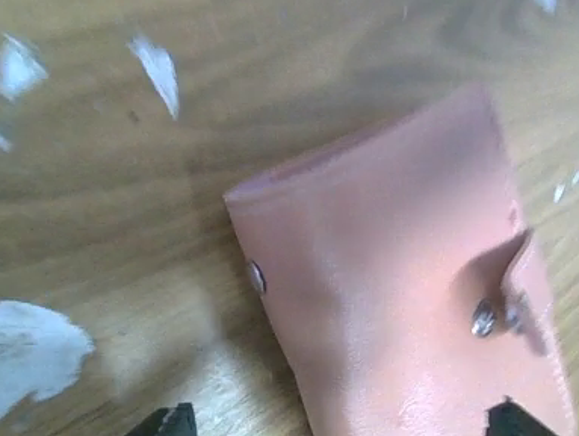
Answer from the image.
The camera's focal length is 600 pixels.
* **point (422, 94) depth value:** 15.6 centimetres
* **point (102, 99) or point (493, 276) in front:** Point (102, 99)
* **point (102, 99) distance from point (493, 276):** 9.6 centimetres
